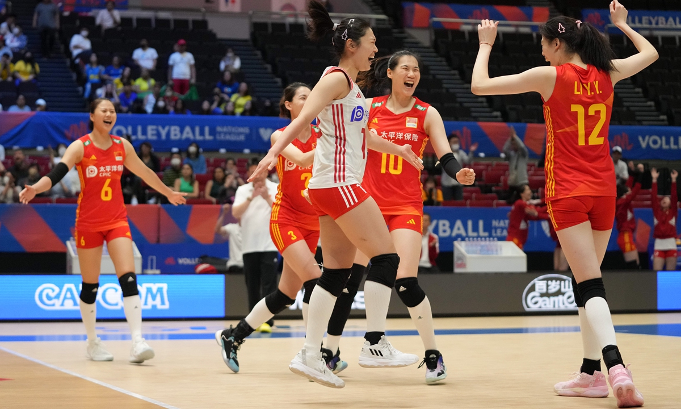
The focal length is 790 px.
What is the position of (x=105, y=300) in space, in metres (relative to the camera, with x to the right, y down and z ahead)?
(-3.00, 1.22, 10.05)

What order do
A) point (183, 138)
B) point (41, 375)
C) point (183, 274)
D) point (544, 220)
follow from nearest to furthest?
1. point (41, 375)
2. point (183, 274)
3. point (544, 220)
4. point (183, 138)

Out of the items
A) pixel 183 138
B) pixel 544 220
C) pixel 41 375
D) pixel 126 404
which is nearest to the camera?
pixel 126 404

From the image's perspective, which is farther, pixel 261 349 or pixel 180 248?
pixel 180 248

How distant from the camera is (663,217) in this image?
12812mm

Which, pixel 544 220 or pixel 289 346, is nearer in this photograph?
pixel 289 346

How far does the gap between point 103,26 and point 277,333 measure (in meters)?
12.8

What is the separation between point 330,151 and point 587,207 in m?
1.49

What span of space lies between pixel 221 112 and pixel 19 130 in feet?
13.6

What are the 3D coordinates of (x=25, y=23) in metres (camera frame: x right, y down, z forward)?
(-8.05, -4.63, 20.14)

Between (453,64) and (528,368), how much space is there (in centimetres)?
1688

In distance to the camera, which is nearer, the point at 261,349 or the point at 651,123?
the point at 261,349

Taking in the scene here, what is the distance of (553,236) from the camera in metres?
12.9

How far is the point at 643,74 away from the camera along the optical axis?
21953 millimetres

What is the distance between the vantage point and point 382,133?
5.51 metres

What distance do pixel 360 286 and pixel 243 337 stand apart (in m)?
4.95

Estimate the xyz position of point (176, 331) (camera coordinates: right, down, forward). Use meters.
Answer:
(-1.86, 1.44, 8.94)

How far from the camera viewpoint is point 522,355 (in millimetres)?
6594

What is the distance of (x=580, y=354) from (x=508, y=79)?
127 inches

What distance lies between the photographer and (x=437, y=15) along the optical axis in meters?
23.2

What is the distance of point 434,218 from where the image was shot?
41.5 ft

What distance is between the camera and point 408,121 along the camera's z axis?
550cm

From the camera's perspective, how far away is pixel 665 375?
5.29 m
